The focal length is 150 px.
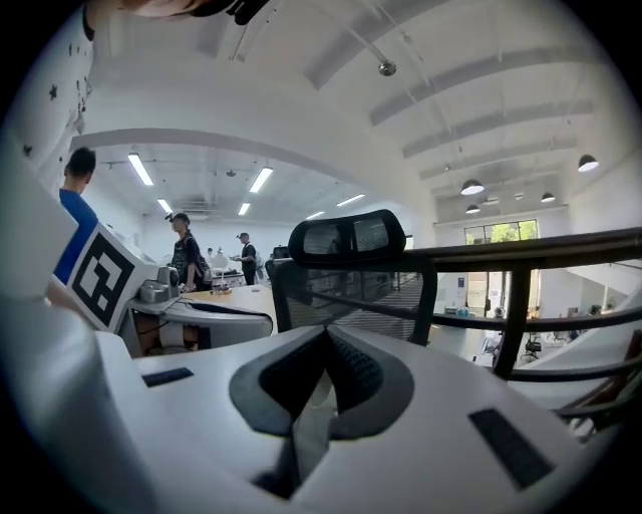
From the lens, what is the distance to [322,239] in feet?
1.673

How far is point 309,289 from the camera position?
0.499 m

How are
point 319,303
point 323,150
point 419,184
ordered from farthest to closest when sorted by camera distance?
point 419,184 > point 323,150 > point 319,303

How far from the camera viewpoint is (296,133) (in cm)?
153.3

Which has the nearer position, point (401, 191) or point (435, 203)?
point (401, 191)

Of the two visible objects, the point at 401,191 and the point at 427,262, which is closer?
the point at 427,262

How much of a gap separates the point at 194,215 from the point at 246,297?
19.524ft

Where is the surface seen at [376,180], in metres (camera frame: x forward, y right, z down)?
(2.732, 0.987, -1.443)

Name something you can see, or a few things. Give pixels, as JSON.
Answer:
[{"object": "pale strip", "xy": [319, 393]}]

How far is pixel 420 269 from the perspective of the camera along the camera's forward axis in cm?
38.8

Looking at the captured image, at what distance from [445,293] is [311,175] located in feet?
21.773

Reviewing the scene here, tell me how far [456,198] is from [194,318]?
6919mm

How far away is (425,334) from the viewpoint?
0.363 m

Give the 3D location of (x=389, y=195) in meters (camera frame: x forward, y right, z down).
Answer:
(3.151, 1.425, -1.316)

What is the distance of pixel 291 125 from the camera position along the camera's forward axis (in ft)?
4.882

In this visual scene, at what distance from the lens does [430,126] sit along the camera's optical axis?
2479mm

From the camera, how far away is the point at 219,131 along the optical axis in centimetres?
98.4

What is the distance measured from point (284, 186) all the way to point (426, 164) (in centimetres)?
468.9
